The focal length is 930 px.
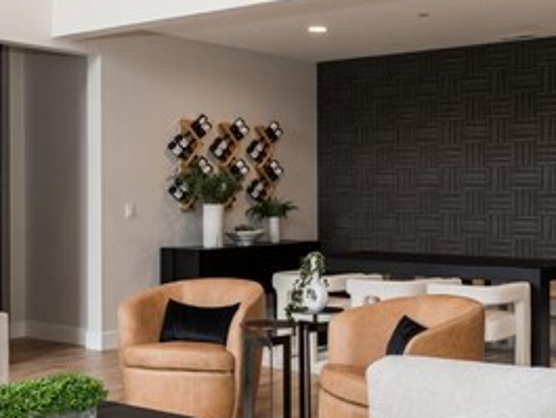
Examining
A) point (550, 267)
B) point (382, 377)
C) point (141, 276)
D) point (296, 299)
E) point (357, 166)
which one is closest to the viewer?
point (382, 377)

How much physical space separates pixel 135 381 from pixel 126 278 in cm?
291

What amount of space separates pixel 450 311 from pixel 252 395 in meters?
1.02

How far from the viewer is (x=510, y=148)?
7.80 metres

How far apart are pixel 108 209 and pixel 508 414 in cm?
564

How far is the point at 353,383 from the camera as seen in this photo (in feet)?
12.5

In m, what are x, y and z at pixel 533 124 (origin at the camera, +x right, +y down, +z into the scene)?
(2.15, -0.71, 7.65)

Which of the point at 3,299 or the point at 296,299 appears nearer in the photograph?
the point at 296,299

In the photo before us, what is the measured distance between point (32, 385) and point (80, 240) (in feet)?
14.8

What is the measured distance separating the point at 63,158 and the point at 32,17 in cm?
128

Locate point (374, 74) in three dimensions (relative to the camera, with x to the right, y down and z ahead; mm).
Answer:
(911, -1254, 8713)

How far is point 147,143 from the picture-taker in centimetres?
754

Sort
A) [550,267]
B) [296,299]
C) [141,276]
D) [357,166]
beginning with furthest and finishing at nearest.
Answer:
[357,166] → [141,276] → [550,267] → [296,299]

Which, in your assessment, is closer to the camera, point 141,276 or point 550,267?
point 550,267

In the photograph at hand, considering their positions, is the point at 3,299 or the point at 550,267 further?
the point at 3,299

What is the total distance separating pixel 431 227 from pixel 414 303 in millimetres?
4155

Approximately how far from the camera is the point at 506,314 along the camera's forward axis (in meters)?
6.02

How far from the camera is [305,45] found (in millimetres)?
8064

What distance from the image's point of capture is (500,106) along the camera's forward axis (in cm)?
787

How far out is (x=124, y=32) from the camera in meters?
6.85

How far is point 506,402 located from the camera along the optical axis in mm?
2028

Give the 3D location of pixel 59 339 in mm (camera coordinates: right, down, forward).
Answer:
(-1737, 1052, 7665)

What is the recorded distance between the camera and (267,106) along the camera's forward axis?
8589 mm
